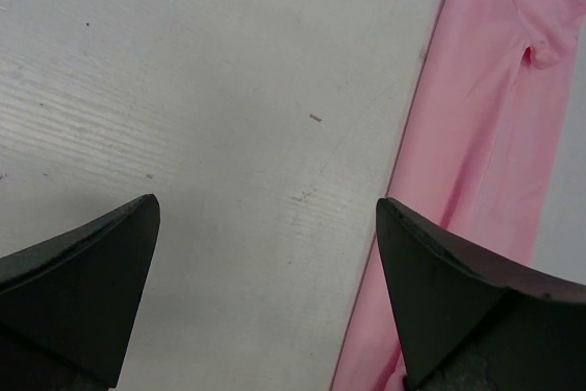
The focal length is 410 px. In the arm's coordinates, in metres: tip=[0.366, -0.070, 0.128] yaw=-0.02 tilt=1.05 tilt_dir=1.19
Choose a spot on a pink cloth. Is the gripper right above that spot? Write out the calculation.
Pink cloth: at (484, 128)
Spot straight below the gripper: (177, 193)
Offset right in the picture ≈ 0.286 m
Offset up in the picture ≈ 0.060 m
Picture right, in the arm's axes = (cos(yaw), sin(yaw)) = (cos(-0.02), sin(-0.02)) = (1.000, -0.020)
Picture up, in the arm's axes = (-sin(yaw), cos(yaw)) = (0.020, 1.000)
Move = offset right × picture right + offset up × picture up = 0.286 × (1.000, -0.020) + 0.060 × (0.020, 1.000) = (0.287, 0.054) m
Goal = tip + move = (0.366, -0.070) + (0.287, 0.054) = (0.653, -0.016) m
Distance to move = √(0.287² + 0.054²) = 0.292 m
Lined up (within 0.02 m)? 0.292 ≥ 0.02, so no
